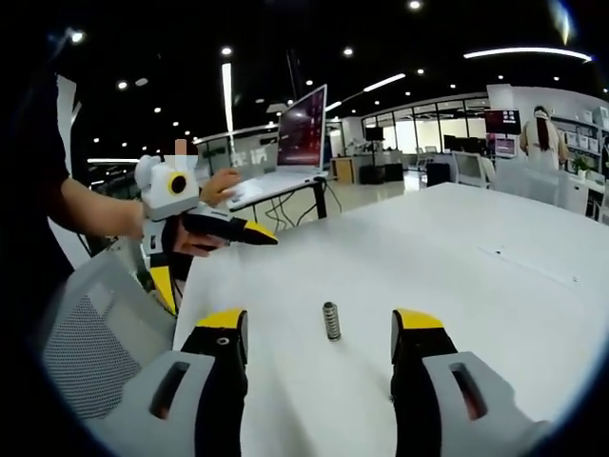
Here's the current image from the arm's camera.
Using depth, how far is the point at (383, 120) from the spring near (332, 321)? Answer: Approximately 6.11 m
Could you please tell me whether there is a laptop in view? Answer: Yes, there is.
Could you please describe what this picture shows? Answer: A gripper with yellow-tipped jaws is positioned over a white table with a small metal spring on it, while a person at the left holds another gripper device in an office with a laptop nearby.
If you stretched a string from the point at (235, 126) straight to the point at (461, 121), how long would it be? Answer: Approximately 6.33 m
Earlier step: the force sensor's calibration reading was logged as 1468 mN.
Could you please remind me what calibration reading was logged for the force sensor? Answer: The logged calibration reading was 1468 mN.
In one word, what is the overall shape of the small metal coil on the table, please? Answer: Cylindrical
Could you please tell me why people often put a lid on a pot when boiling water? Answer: A lid traps heat and steam, so the water boils faster and less energy is used.
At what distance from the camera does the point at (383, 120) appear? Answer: Approximately 5.05 m
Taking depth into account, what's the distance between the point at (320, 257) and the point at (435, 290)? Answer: Approximately 0.24 m
